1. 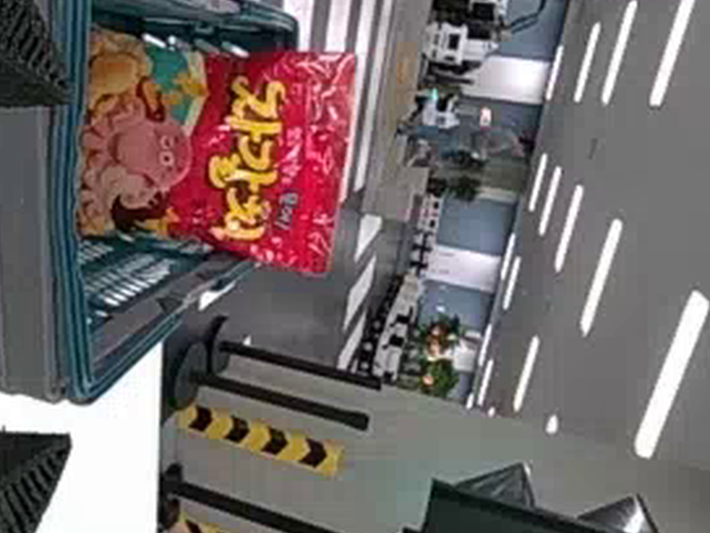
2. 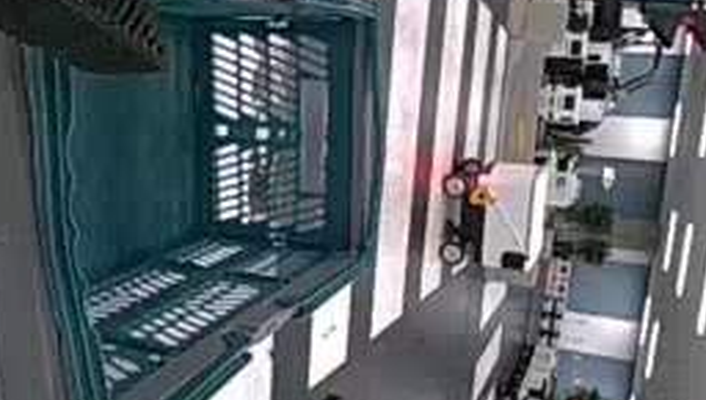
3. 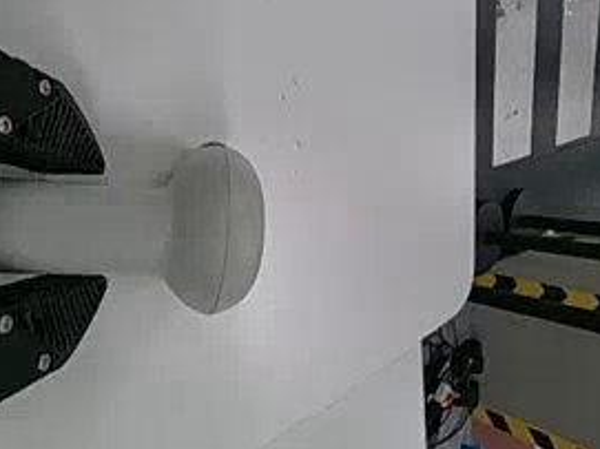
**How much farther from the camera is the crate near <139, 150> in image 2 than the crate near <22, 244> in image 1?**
0.23 metres.

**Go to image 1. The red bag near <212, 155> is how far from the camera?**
About 0.41 metres.

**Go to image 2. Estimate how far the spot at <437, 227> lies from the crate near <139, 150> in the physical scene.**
About 3.96 metres.

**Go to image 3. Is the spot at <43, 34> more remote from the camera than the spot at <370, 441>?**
No.

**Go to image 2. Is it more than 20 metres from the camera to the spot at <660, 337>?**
No.

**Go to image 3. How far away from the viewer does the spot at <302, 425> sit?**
About 0.37 metres.

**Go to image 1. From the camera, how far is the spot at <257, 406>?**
About 2.75 metres.

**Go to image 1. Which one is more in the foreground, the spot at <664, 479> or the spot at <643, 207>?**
The spot at <664, 479>.

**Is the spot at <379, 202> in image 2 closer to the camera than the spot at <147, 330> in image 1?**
No.

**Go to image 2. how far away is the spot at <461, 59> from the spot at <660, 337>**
About 8.60 metres.

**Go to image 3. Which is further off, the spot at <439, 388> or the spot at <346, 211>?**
The spot at <439, 388>.

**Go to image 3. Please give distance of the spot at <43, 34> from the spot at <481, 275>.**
About 2.23 metres.

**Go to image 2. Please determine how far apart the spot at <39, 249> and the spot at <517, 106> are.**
About 7.01 metres.

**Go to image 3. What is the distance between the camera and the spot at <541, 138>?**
About 2.52 metres.

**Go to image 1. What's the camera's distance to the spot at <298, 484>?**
About 2.63 metres.

